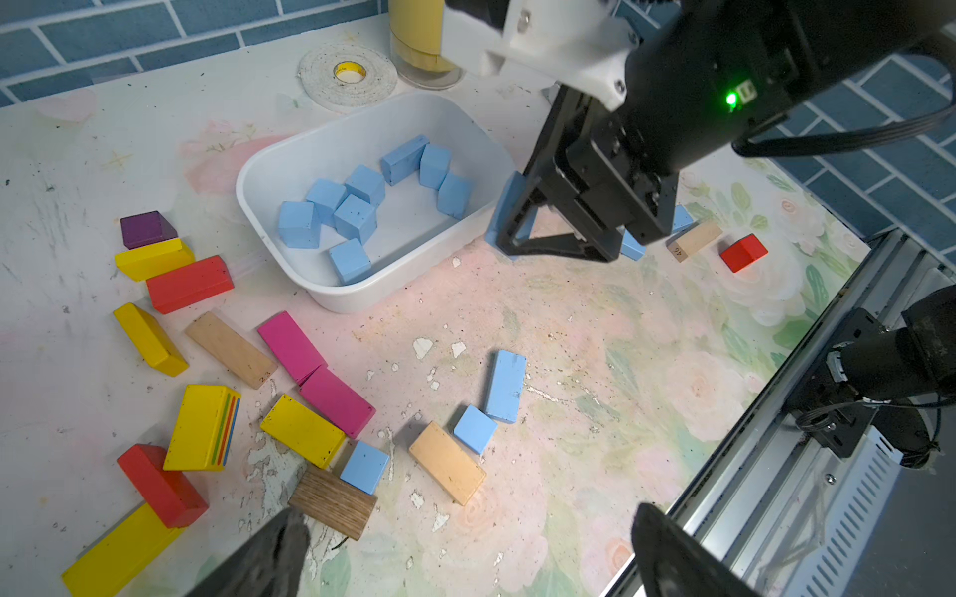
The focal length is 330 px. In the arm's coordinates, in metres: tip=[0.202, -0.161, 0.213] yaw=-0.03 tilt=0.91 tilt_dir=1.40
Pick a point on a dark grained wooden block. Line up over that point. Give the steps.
Dark grained wooden block: pixel (326, 498)
Where the gripper would land: (426, 493)
Gap right in the image ≈ -0.075 m
Gap up in the image ≈ -0.002 m
Image right, in the arm's axes = (cos(yaw), sin(yaw)) = (cos(-0.03), sin(-0.03)) = (1.000, -0.030)
Image up, in the arm's axes = (-sin(yaw), cos(yaw)) = (0.030, 1.000)
Move = gap right × image right + gap up × image up = -0.075 × (1.000, -0.030) + (-0.002) × (0.030, 1.000) = (-0.075, 0.000) m
Goal = tip + move = (0.202, -0.161) + (-0.075, 0.000) = (0.127, -0.161) m
Length of the move = √((-0.075)² + 0.000²) = 0.075 m
Lined up to begin with (within 0.02 m)? 0.075 ≥ 0.02, so no
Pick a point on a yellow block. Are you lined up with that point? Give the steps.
Yellow block: pixel (117, 558)
Where the gripper would land: (426, 493)
Gap right in the image ≈ -0.206 m
Gap up in the image ≈ -0.034 m
Image right, in the arm's axes = (cos(yaw), sin(yaw)) = (cos(-0.03), sin(-0.03)) = (1.000, -0.030)
Image up, in the arm's axes = (-sin(yaw), cos(yaw)) = (0.030, 1.000)
Move = gap right × image right + gap up × image up = -0.206 × (1.000, -0.030) + (-0.034) × (0.030, 1.000) = (-0.207, -0.028) m
Goal = tip + move = (0.202, -0.161) + (-0.207, -0.028) = (-0.005, -0.189) m
Length of the move = √((-0.207)² + (-0.028)²) = 0.209 m
Lined up (within 0.02 m)? 0.209 ≥ 0.02, so no
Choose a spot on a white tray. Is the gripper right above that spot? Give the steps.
White tray: pixel (423, 110)
Where the gripper would land: (426, 493)
Gap right in the image ≈ -0.022 m
Gap up in the image ≈ 0.345 m
Image right, in the arm's axes = (cos(yaw), sin(yaw)) = (cos(-0.03), sin(-0.03)) = (1.000, -0.030)
Image up, in the arm's axes = (-sin(yaw), cos(yaw)) = (0.030, 1.000)
Move = gap right × image right + gap up × image up = -0.022 × (1.000, -0.030) + 0.345 × (0.030, 1.000) = (-0.012, 0.346) m
Goal = tip + move = (0.202, -0.161) + (-0.012, 0.346) = (0.190, 0.185) m
Length of the move = √((-0.012)² + 0.346²) = 0.346 m
Lined up (within 0.02 m)? 0.346 ≥ 0.02, so no
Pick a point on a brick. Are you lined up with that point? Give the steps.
Brick: pixel (164, 488)
Where the gripper would land: (426, 493)
Gap right in the image ≈ -0.181 m
Gap up in the image ≈ 0.006 m
Image right, in the arm's axes = (cos(yaw), sin(yaw)) = (cos(-0.03), sin(-0.03)) = (1.000, -0.030)
Image up, in the arm's axes = (-sin(yaw), cos(yaw)) = (0.030, 1.000)
Move = gap right × image right + gap up × image up = -0.181 × (1.000, -0.030) + 0.006 × (0.030, 1.000) = (-0.181, 0.011) m
Goal = tip + move = (0.202, -0.161) + (-0.181, 0.011) = (0.021, -0.150) m
Length of the move = √((-0.181)² + 0.011²) = 0.181 m
Lined up (within 0.02 m)? 0.181 ≥ 0.02, so no
